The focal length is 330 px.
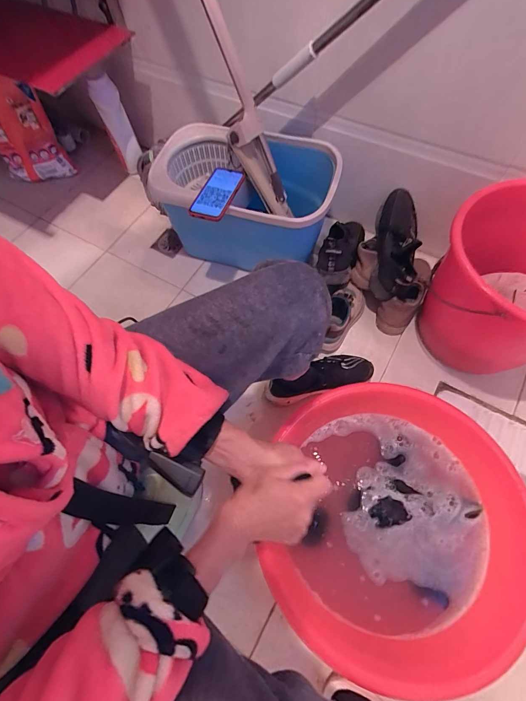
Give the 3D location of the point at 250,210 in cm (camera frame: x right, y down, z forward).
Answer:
(-2.9, -31.5, 74.6)

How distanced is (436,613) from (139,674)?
0.570 metres

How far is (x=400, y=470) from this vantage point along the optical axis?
2.278 feet

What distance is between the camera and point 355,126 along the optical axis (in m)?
0.824

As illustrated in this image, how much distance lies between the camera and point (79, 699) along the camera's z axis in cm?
23.2

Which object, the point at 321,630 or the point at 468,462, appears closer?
the point at 321,630

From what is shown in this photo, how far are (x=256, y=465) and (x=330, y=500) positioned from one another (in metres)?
0.355

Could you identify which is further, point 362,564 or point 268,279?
point 362,564

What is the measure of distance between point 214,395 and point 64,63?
1.052 meters

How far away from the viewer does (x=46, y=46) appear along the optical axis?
79.7 cm

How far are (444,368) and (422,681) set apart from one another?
62.2 cm

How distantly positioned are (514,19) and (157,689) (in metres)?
1.011

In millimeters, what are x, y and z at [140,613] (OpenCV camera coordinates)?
(-100, 214, 271)

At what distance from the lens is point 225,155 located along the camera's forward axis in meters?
0.920

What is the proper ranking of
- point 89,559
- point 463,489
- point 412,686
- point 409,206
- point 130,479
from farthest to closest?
point 409,206 > point 463,489 > point 412,686 > point 130,479 > point 89,559

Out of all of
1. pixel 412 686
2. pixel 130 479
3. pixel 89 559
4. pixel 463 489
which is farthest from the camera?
pixel 463 489

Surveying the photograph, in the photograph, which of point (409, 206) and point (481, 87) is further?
point (409, 206)

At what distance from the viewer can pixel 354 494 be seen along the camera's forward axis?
68.2 cm

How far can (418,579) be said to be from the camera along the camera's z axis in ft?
2.012

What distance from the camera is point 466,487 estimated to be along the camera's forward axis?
2.208ft

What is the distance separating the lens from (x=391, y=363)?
2.964ft

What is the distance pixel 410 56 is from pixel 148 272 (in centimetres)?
82.1

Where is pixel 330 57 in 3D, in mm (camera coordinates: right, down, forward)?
(138, -601, 681)
